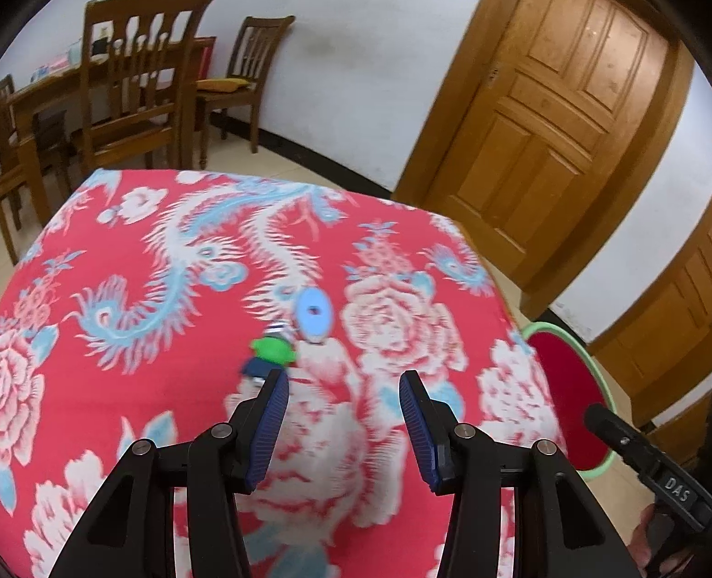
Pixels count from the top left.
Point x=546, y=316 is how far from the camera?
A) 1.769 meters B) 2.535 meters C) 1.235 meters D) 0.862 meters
C
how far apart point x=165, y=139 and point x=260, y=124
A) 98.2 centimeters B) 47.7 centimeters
A
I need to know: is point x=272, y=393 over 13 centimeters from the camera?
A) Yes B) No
B
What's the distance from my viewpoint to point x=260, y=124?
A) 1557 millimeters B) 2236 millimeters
A
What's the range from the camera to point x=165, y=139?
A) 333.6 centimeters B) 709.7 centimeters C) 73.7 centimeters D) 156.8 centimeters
C
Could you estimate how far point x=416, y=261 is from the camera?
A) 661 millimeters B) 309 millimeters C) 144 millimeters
B
